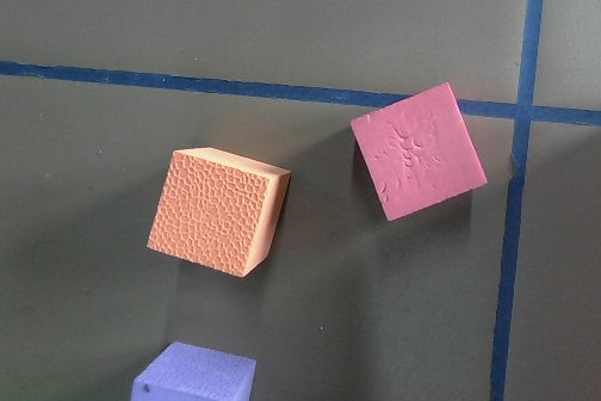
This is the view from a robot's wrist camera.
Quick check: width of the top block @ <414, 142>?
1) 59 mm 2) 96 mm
1
